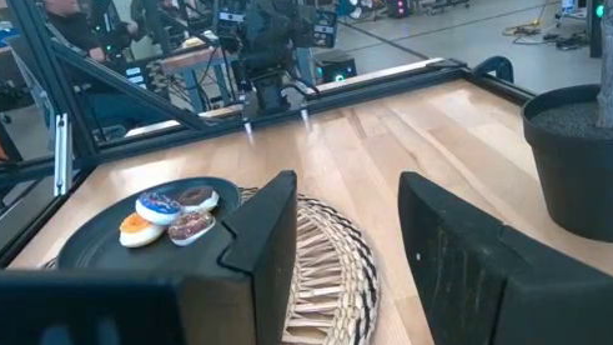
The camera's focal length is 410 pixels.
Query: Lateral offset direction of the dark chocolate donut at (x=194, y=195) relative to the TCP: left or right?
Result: My answer: left.
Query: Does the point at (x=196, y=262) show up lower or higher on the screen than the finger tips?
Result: The point at (x=196, y=262) is lower in the picture.
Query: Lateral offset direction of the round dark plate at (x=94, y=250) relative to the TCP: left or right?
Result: My answer: left.
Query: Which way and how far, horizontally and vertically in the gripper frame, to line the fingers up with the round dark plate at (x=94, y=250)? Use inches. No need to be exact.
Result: The gripper should go 10in left and 9in down.
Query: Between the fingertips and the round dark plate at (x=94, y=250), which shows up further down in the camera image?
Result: The round dark plate at (x=94, y=250) is further down in the camera image.
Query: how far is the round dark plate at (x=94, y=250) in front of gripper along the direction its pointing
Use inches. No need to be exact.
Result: The round dark plate at (x=94, y=250): 11in.
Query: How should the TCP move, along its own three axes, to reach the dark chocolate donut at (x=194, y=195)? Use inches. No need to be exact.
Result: Move 6in left, 7in down and 13in forward.
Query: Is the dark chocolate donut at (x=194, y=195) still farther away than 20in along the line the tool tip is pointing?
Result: No.
